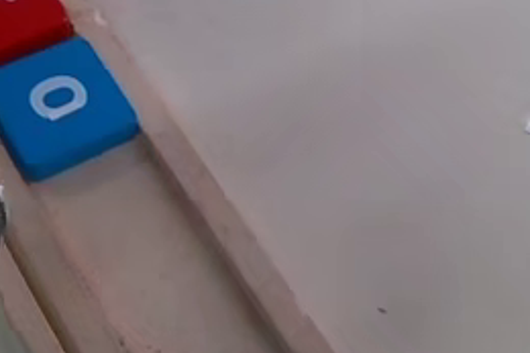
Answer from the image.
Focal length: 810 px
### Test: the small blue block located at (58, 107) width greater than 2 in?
No

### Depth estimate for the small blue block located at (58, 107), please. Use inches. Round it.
~8 in

